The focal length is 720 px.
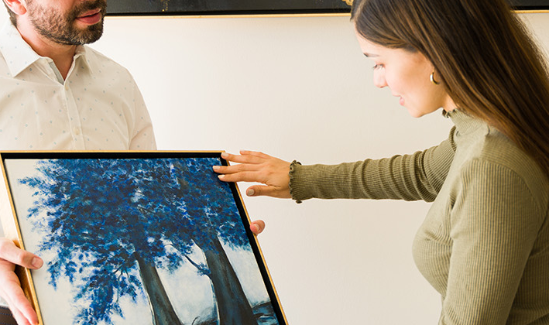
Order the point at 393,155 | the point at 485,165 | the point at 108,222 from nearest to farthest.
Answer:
1. the point at 485,165
2. the point at 108,222
3. the point at 393,155

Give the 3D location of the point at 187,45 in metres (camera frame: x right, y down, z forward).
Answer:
(-0.23, -0.32, 2.02)

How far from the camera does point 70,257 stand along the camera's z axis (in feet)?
4.19

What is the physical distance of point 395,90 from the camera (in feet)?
3.90

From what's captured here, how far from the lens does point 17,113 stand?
1.51m

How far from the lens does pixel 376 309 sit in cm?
196

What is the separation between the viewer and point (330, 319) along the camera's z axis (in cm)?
199

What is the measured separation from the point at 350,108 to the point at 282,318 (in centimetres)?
73

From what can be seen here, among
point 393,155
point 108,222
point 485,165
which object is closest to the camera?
point 485,165

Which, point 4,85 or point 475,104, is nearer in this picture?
point 475,104

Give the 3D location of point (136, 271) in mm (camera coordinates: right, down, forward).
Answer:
(-237, 190, 1311)

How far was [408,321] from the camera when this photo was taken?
1948 mm

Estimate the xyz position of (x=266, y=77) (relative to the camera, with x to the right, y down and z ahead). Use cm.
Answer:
(-2, -23, 197)

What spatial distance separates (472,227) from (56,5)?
3.19 feet

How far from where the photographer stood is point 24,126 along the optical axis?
1.52 m

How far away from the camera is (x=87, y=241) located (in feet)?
4.26

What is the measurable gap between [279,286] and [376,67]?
37.9 inches

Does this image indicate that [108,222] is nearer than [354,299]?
Yes

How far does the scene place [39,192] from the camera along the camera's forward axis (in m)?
1.32

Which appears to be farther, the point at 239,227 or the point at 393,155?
the point at 393,155

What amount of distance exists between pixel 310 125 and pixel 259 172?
411mm

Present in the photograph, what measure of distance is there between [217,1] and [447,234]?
1.05 meters

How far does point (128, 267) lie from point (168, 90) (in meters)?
0.83
